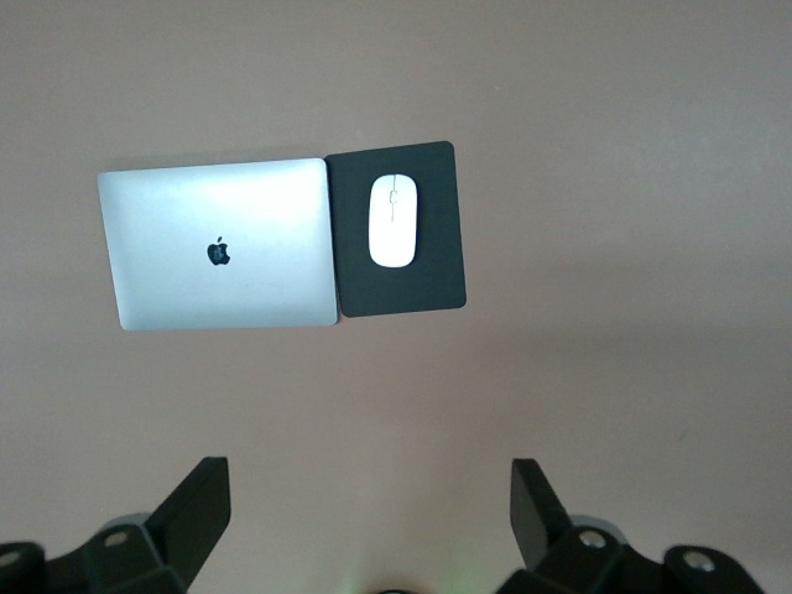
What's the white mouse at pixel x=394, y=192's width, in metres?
0.058
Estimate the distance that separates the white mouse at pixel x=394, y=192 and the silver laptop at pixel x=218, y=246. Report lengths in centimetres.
23.8
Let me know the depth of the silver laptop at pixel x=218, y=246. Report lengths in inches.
24.3
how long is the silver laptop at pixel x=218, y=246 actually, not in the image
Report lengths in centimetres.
30.2
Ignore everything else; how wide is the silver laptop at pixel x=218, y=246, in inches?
8.2
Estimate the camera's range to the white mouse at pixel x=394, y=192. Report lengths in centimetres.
58.2
